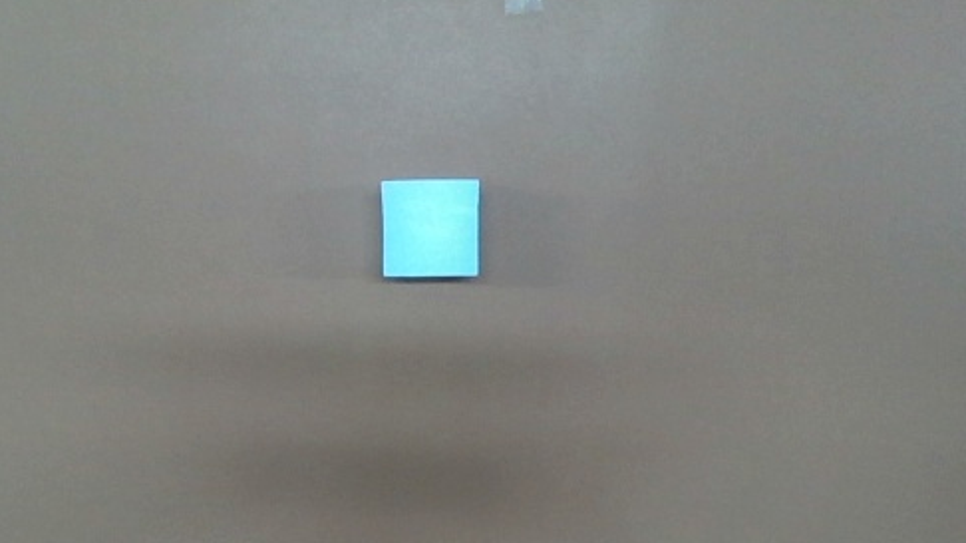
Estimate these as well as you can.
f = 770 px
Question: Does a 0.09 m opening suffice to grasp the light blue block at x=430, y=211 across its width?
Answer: yes

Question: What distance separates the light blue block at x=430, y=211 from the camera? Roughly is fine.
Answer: 0.50 m

